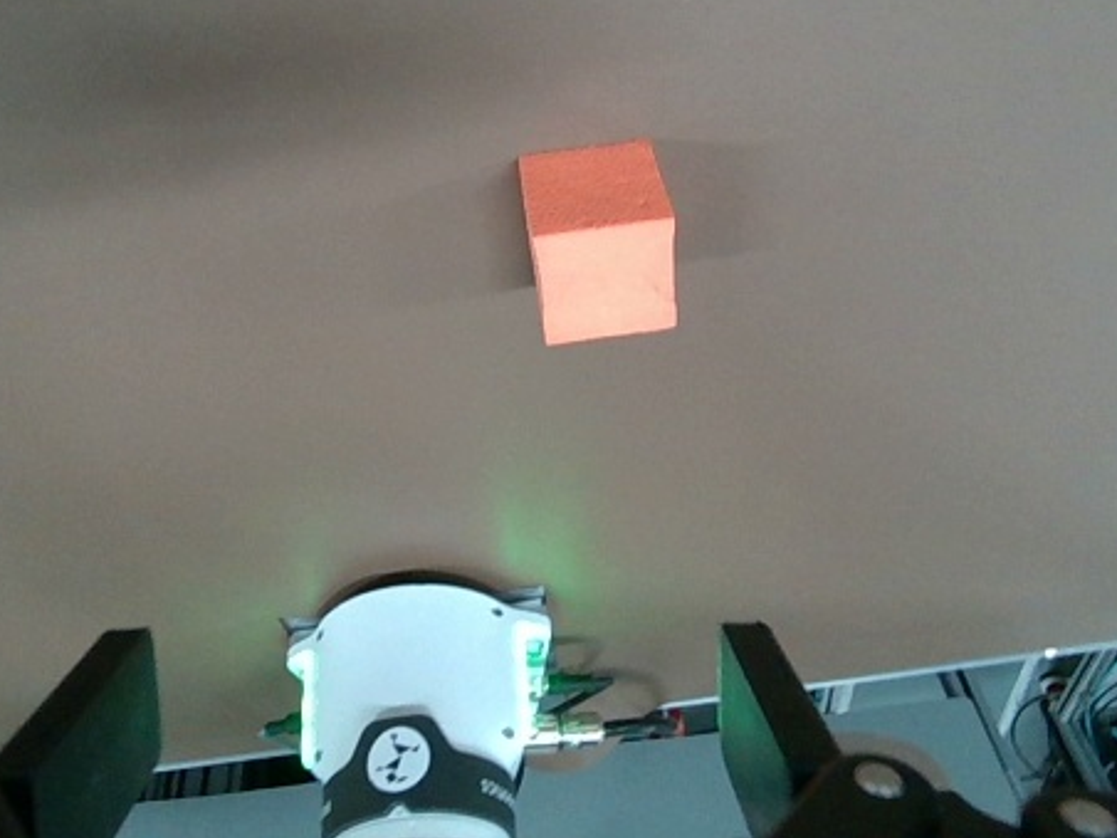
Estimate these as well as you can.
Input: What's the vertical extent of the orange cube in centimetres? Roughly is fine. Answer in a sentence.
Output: I'd say 6cm.
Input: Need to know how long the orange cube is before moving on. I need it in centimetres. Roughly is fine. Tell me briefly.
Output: Estimated 9cm.
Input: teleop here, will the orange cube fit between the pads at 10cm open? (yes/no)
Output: yes
